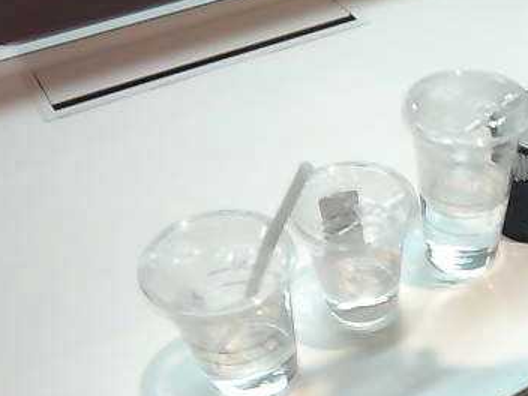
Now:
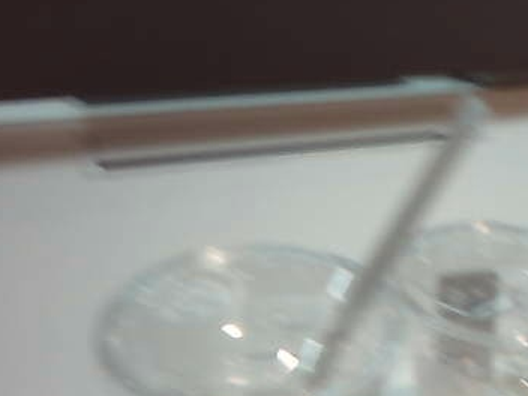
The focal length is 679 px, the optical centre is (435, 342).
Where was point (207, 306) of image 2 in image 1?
[189, 257]
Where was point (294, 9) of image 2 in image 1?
out of view
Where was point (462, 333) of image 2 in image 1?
[328, 244]
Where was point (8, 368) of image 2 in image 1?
[49, 284]
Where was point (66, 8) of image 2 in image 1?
out of view
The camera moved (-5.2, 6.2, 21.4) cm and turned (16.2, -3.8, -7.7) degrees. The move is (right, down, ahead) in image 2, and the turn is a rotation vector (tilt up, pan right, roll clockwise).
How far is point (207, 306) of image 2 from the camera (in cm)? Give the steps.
Same point in image 1: (189, 257)
Lens distortion: small
Corrected for the turn = (189, 257) rotated by (-16.2, 3.8, 7.7) degrees = (240, 421)
Shift in y = 421 − 306 = 115 px
Pixels from centre = 421 − 342 = 79 px
Depth = (focal length × move down − pixels from centre × move ahead) ÷ shift = (679 × 6.2 − 79 × 21.4) ÷ 115 = (4209.8 − 1690.6) ÷ 115 = 2519.2 ÷ 115 = 21.9 cm
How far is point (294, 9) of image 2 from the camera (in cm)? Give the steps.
Same point in image 1: out of view, so can't triangulate
Depth ≈ 70.6 cm
